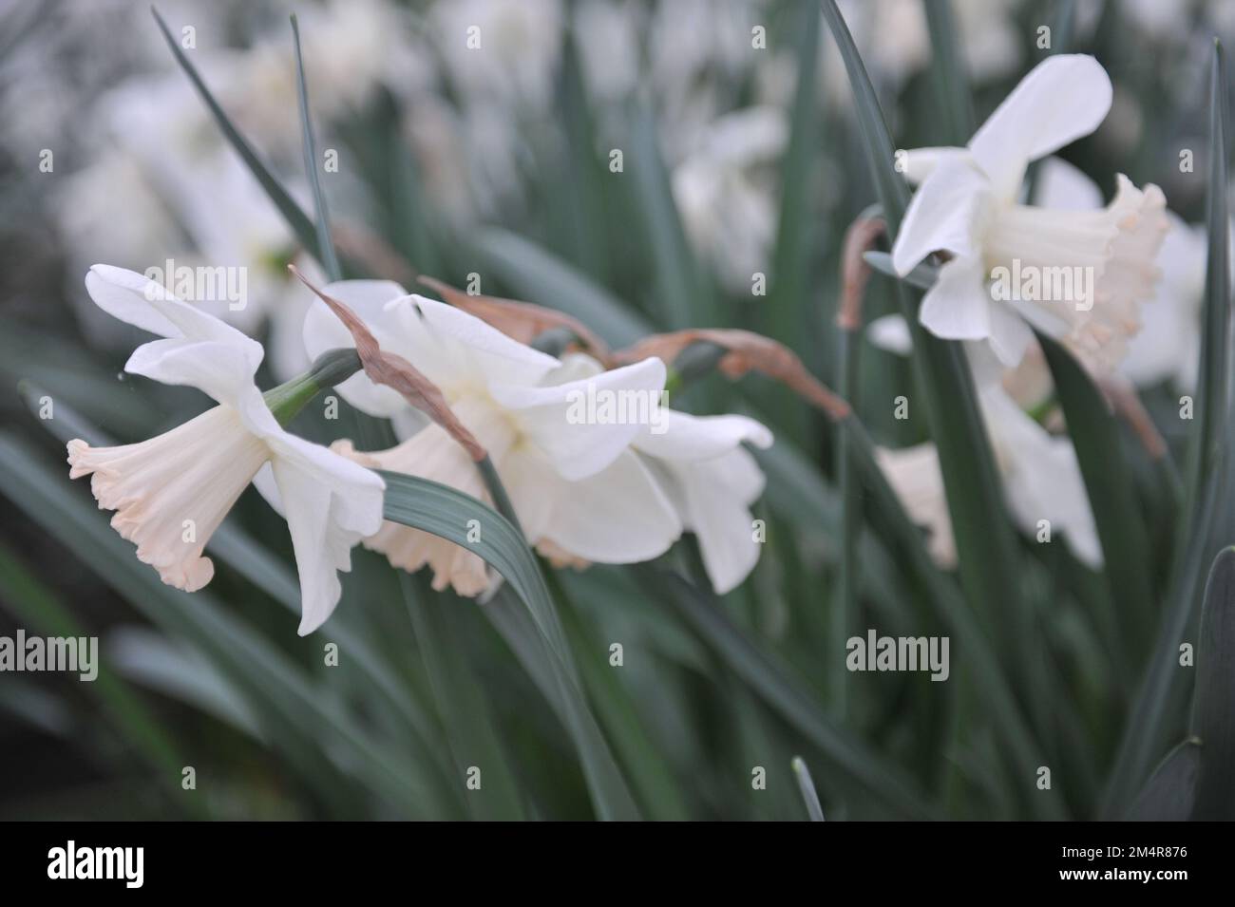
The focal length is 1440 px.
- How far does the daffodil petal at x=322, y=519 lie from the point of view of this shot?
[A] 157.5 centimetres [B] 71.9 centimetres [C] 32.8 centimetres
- C
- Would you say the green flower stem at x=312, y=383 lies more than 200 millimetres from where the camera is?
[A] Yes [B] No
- A
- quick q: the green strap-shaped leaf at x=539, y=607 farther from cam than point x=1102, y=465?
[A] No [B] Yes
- A
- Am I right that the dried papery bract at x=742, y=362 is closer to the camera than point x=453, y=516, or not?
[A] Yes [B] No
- B
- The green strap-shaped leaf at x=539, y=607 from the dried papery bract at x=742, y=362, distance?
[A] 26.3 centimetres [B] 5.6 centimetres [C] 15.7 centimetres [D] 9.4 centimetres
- D
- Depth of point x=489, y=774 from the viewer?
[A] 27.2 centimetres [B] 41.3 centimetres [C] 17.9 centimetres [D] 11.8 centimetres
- B
